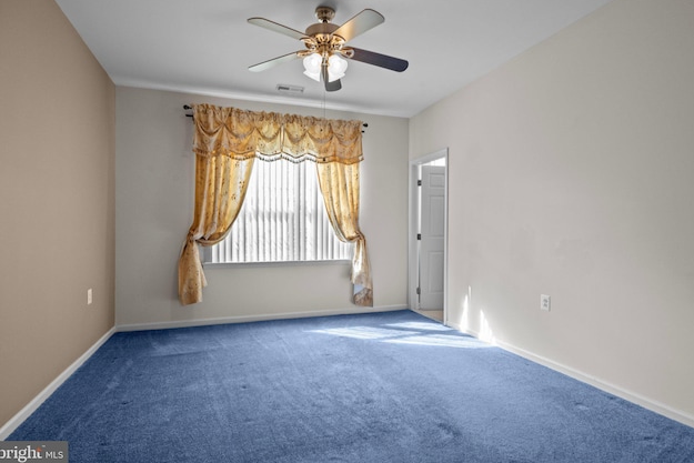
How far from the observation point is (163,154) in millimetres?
4391

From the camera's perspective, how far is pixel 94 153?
3.58 m

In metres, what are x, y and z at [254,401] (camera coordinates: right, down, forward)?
(-0.60, 1.10, 2.60)

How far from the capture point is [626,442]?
2.12 m

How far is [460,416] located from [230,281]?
10.1ft

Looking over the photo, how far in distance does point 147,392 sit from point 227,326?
5.78 feet

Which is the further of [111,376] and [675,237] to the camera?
[111,376]

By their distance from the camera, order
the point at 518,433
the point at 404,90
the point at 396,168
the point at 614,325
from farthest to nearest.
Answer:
the point at 396,168
the point at 404,90
the point at 614,325
the point at 518,433

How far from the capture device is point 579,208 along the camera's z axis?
2.97 meters

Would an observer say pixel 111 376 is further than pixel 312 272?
No

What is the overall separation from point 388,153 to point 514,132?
79.1 inches

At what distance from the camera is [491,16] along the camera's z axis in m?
2.88

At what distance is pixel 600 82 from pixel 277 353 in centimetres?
330

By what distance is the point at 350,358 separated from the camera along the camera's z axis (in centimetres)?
346

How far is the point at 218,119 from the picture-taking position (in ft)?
14.6

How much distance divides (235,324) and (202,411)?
2.17 m

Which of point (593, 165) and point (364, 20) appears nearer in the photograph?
point (364, 20)

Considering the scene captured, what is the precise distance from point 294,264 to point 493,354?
8.10 ft

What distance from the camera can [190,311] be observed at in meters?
4.49

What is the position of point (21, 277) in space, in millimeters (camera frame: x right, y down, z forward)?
(-1847, 258, 2270)

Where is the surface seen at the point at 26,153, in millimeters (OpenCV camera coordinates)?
(-1864, -452, 2319)

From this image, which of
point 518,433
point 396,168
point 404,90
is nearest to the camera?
point 518,433

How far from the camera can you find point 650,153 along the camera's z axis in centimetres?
248
